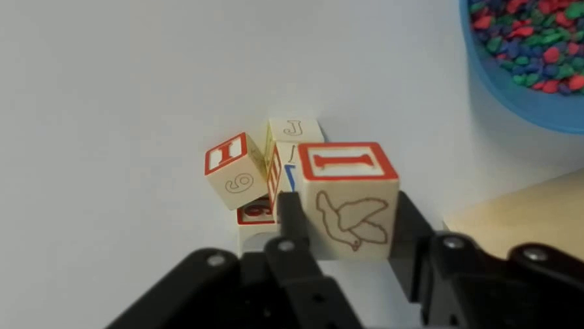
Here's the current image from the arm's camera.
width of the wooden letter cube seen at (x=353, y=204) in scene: 3.1cm
